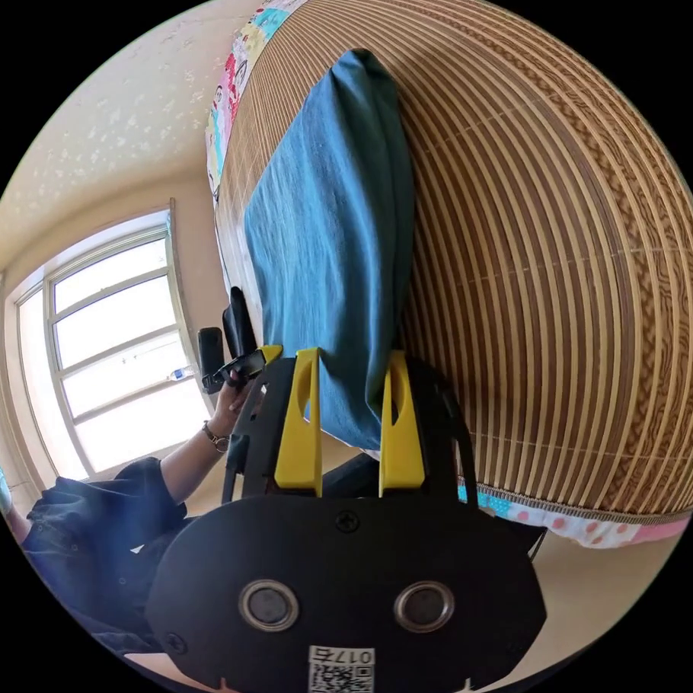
From this vantage point, how far off is pixel 206,210?
(a) 2379mm
(b) 540mm
(c) 258mm
(d) 1134mm
Answer: (d) 1134mm
From the camera's point of view, which is nearer: pixel 189,285 or pixel 392,518?
(a) pixel 189,285
(b) pixel 392,518
Answer: (b) pixel 392,518
Pixel 205,295 — depth?
(a) 2950mm
(b) 1193mm
(c) 1876mm
(d) 759mm
Answer: (b) 1193mm
What distance is pixel 187,260 from the camera at?
(a) 1117mm
(b) 509mm
(c) 232mm
Answer: (a) 1117mm
Distance of pixel 205,259 from the lens?
(a) 2572mm
(b) 1176mm
Answer: (b) 1176mm
How far does pixel 174,388 lie from the point of view of this shot?
(a) 1680mm
(b) 1186mm
Answer: (b) 1186mm
What's the 3D distance pixel 205,259 to pixel 392,518?
(a) 2700mm
(b) 1606mm
Answer: (b) 1606mm
